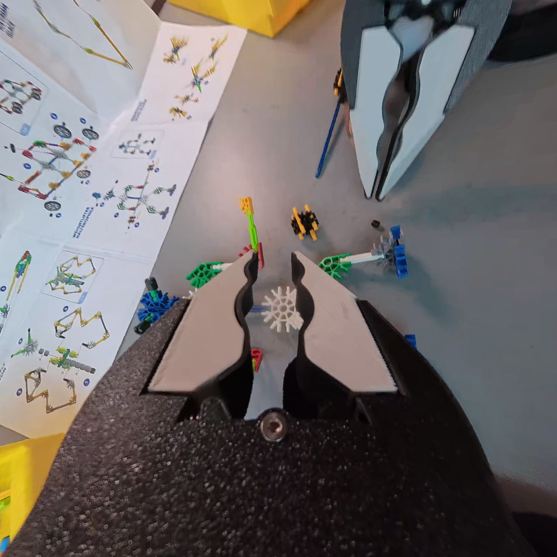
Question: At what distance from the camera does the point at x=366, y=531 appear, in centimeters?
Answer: about 3.9 centimeters

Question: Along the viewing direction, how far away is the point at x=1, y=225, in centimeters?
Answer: about 27.8 centimeters

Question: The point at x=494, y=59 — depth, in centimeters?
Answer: about 22.6 centimeters

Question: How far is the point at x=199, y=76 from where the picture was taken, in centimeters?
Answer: about 32.9 centimeters

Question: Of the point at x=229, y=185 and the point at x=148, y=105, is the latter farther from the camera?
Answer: yes

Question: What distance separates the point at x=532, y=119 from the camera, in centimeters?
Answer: about 20.1 centimeters

